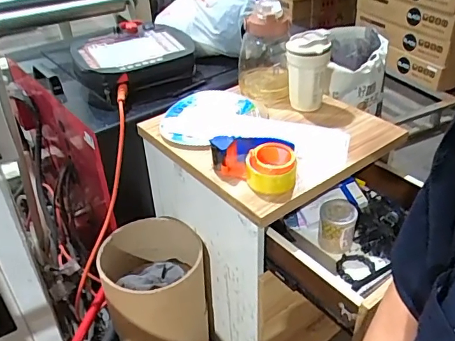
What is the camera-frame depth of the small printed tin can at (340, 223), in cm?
85.7
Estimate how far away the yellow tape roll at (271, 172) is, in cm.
78.3
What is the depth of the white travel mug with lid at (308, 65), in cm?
98.2
